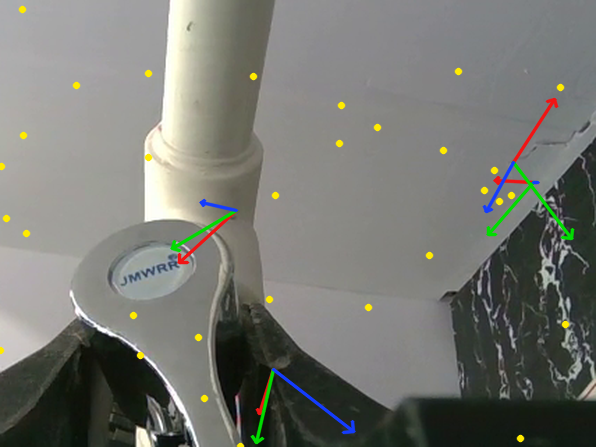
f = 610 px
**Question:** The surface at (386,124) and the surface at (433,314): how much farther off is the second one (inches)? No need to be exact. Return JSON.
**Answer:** {"result_in": 12}

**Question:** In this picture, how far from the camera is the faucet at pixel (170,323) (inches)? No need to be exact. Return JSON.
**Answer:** {"result_in": 4}

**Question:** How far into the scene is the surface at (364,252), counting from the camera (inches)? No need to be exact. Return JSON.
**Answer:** {"result_in": 35}

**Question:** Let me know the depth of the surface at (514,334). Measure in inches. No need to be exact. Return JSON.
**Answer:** {"result_in": 30}

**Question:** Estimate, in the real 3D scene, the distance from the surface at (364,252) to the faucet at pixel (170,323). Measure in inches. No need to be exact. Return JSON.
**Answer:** {"result_in": 32}

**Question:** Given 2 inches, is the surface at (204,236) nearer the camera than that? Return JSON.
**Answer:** {"result": false}

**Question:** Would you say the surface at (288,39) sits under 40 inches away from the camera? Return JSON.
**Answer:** {"result": true}

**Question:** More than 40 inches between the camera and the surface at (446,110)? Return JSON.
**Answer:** {"result": false}

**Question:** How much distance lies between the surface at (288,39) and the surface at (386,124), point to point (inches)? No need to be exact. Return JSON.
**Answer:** {"result_in": 6}

